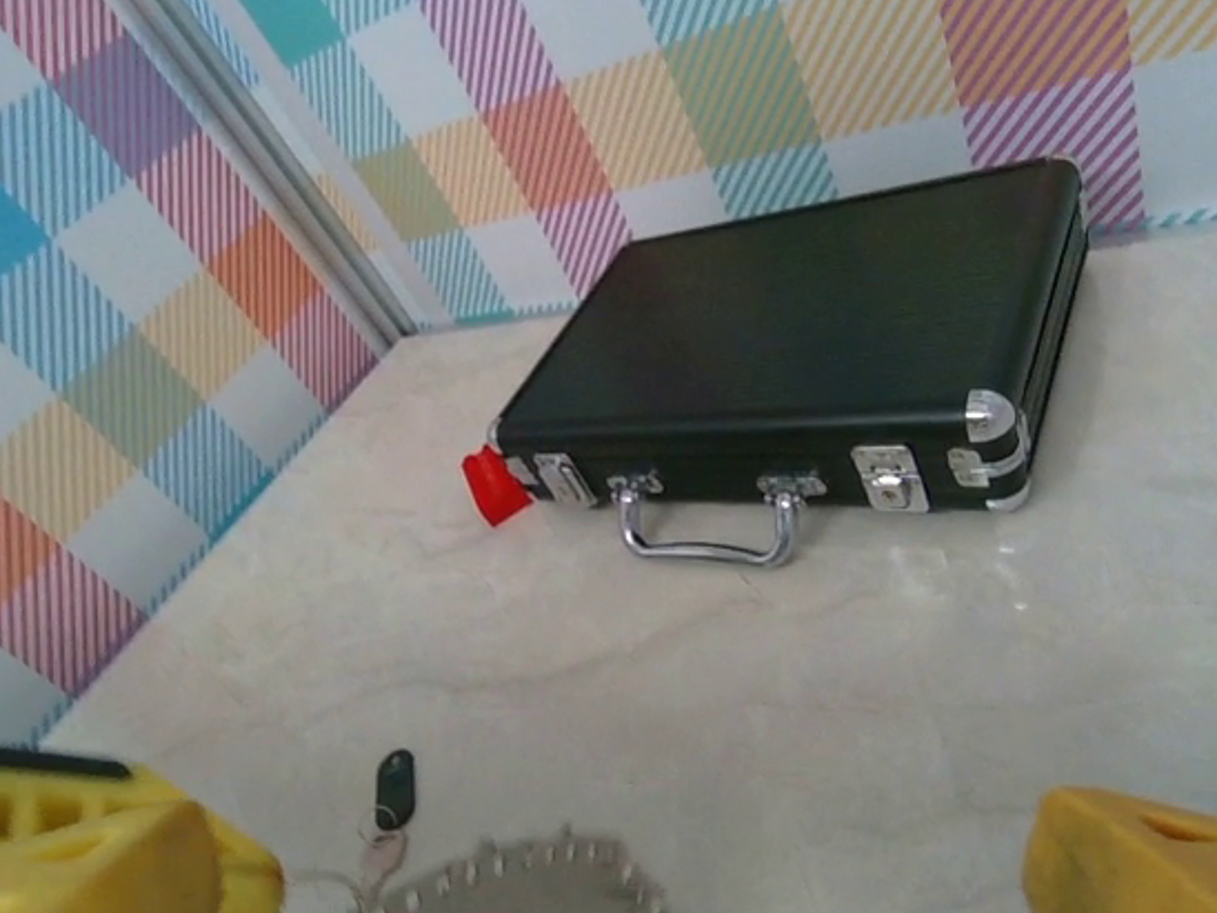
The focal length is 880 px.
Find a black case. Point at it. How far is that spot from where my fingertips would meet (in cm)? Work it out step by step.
Where the fingertips would meet: pixel (618, 845), depth ~ 9.3 cm
Black case: pixel (816, 336), depth ~ 43.4 cm
Forward = object depth - fingertip depth = 43.4 - 9.3 = 34.1 cm
Right of the fingertips ~ 10.4 cm
Down from the fingertips ~ -12.4 cm
Straight-line distance = sqrt(forward**2 + right**2 + down**2) = sqrt(34.1**2 + 10.4**2 + (-12.4)**2) = 37.7 cm
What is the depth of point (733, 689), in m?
0.391
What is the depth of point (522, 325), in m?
0.772
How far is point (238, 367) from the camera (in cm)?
82.0
